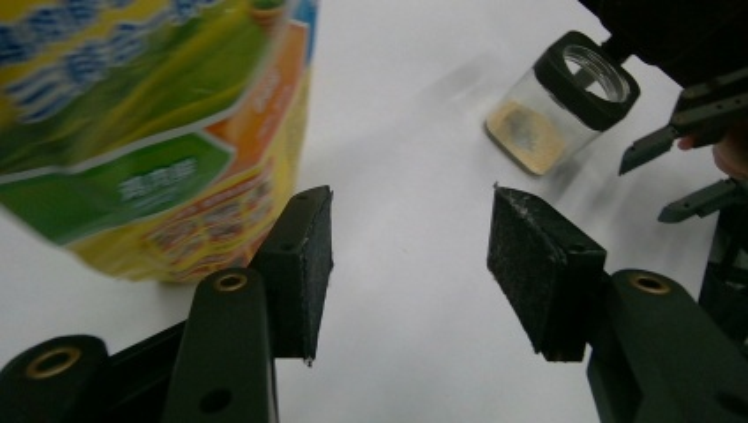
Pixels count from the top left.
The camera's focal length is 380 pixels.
Input: Planning a pinch grasp: is the jar narrower than the 30 mm finger gap? Reply YES or NO.
Output: NO.
Input: The jar and the packet: which one is nearer to the camera?
Output: packet
Input: I need the actual distance from the jar at (575, 94) to the packet at (154, 87), not the on-screen one. (in mm)
Output: 264
